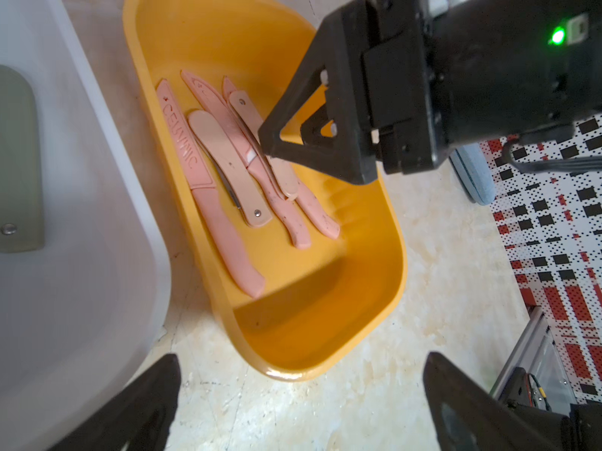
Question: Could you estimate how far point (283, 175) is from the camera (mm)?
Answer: ~237 mm

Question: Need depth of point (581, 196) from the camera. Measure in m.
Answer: ~0.477 m

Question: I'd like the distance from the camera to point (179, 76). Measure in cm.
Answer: ~20.6 cm

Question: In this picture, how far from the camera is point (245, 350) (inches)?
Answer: ~5.0 in

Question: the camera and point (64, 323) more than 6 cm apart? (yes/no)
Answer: yes

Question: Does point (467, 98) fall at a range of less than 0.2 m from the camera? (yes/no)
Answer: yes

